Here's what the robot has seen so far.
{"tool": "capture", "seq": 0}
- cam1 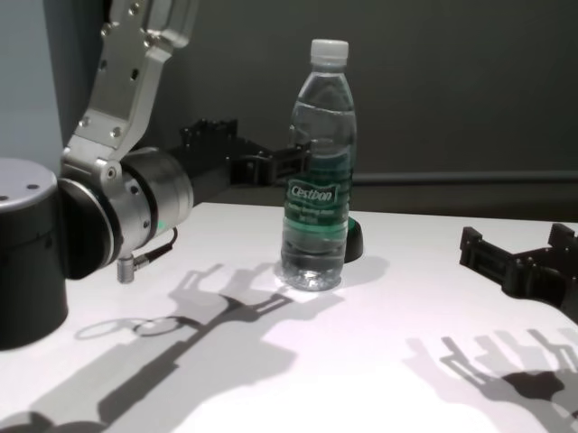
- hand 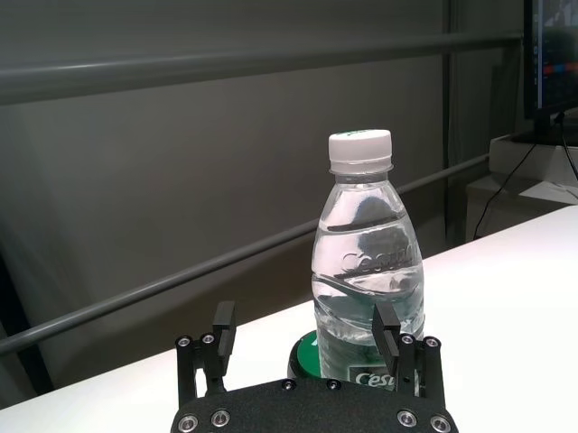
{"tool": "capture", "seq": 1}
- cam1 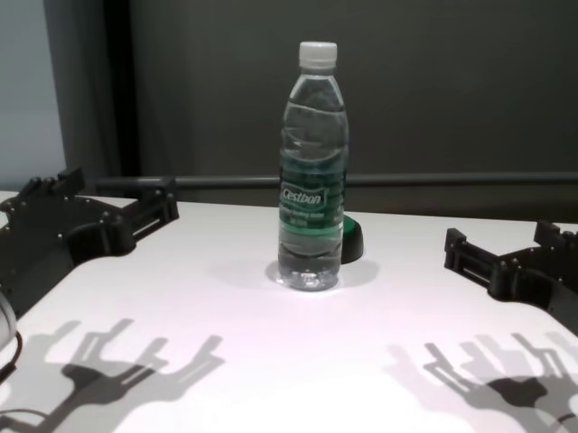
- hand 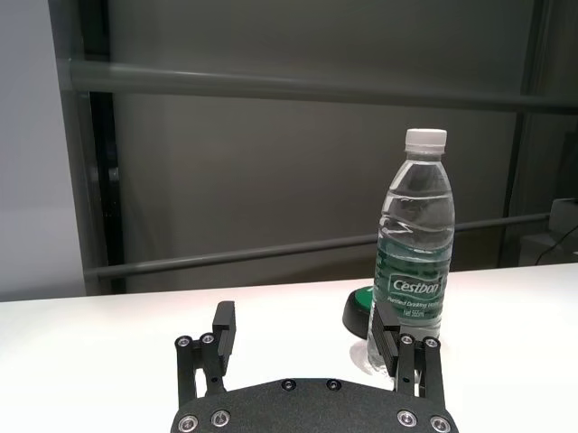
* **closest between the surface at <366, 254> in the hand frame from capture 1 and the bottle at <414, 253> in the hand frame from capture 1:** bottle at <414, 253> in the hand frame from capture 1
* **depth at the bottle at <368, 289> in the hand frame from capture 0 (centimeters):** 17.2
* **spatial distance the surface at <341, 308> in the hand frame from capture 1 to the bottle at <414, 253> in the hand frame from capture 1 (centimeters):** 19.5
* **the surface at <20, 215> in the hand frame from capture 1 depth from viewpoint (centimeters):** 44.5
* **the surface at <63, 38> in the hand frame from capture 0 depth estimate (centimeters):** 62.3
